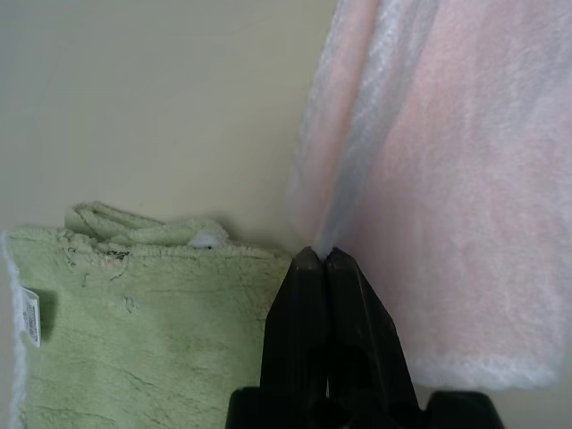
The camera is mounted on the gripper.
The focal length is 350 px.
Q: distance between the spot at pixel <473, 131> and the spot at pixel <481, 363>?
[a] 41 mm
[b] 85 mm
b
Q: distance between the spot at pixel <291, 57> and the spot at pixel <424, 272>?
[a] 42 mm
[b] 76 mm
[c] 139 mm
c
Q: distance between the spot at pixel <460, 346> and the spot at pixel <341, 68>?
[a] 70 mm
[b] 121 mm
b
